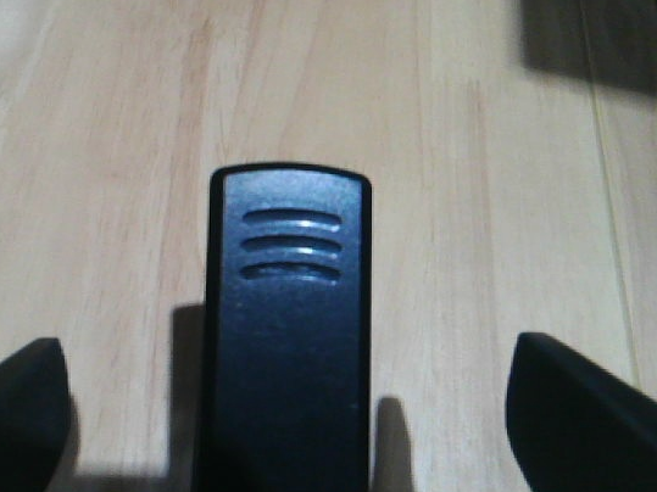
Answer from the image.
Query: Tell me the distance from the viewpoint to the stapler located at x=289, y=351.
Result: 110 mm
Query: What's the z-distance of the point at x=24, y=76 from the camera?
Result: 230 mm
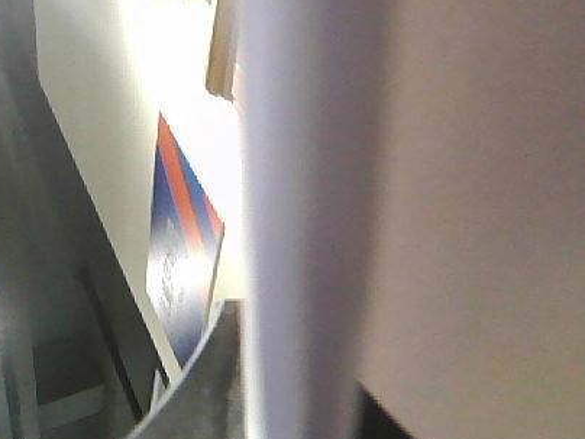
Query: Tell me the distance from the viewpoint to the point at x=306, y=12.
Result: 68 mm
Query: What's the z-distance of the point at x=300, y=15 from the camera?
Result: 68 mm
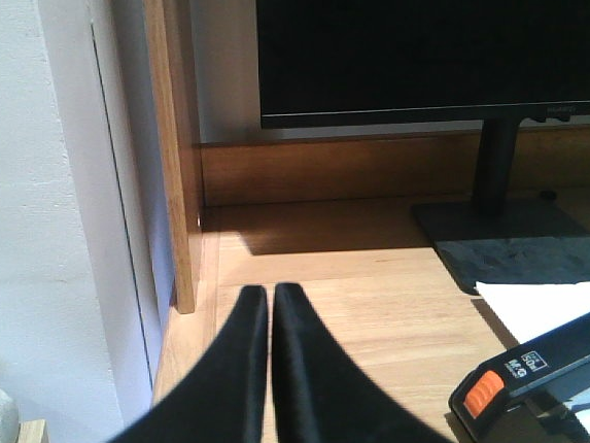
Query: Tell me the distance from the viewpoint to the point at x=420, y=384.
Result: 398 mm
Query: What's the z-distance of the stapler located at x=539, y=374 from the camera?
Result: 330 mm
